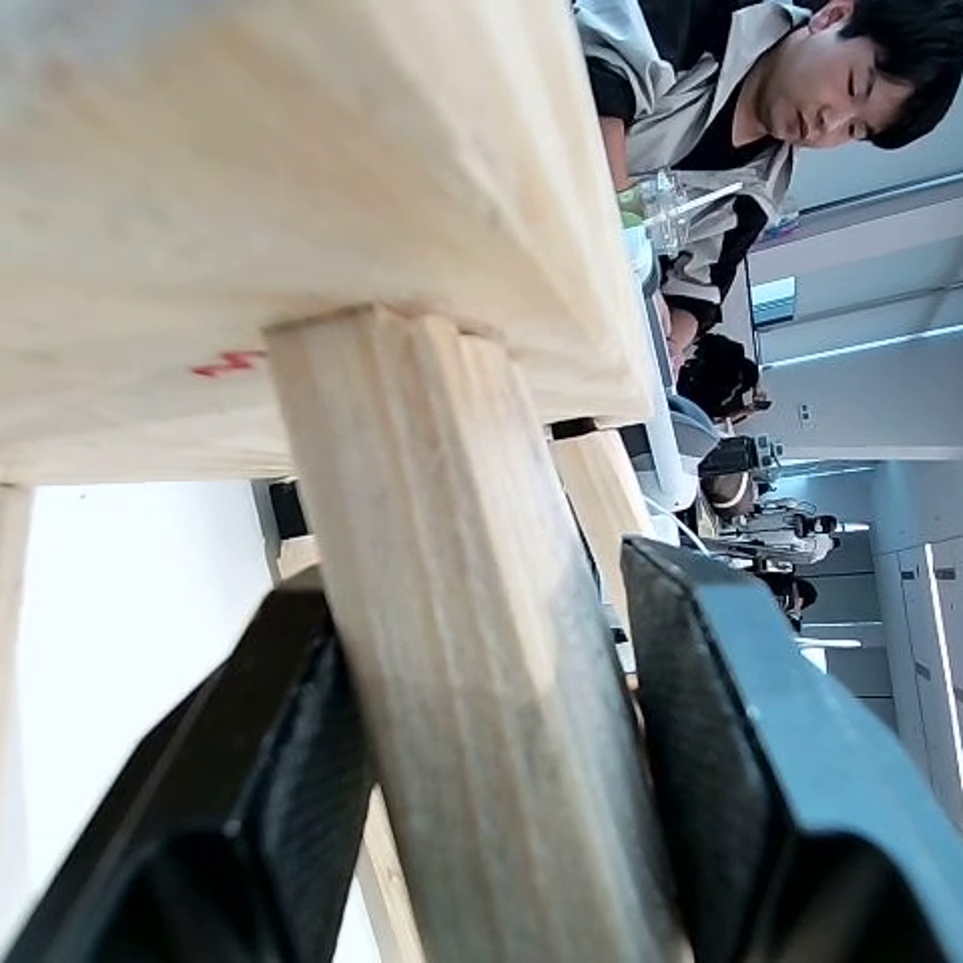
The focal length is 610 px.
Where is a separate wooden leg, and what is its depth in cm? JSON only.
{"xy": [454, 560], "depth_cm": 6.4}
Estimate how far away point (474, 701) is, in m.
0.062
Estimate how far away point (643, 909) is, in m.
0.063
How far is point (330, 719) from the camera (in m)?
0.066
